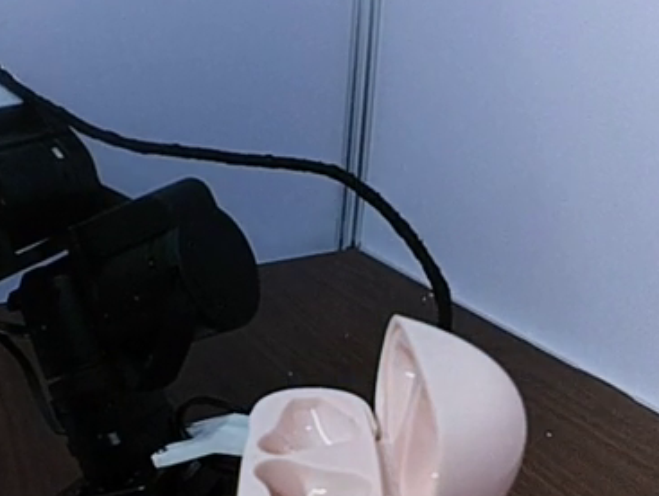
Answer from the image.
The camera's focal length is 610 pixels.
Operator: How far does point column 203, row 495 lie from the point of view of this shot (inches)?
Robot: Roughly 11.2 in
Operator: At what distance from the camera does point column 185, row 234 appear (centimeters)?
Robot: Roughly 24.8 cm
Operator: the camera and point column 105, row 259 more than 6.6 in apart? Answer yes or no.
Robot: Yes
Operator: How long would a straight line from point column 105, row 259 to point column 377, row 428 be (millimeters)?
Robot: Roughly 199 mm
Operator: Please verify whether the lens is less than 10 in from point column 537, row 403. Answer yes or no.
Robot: No
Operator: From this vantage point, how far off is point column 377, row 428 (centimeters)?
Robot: Roughly 9.1 cm
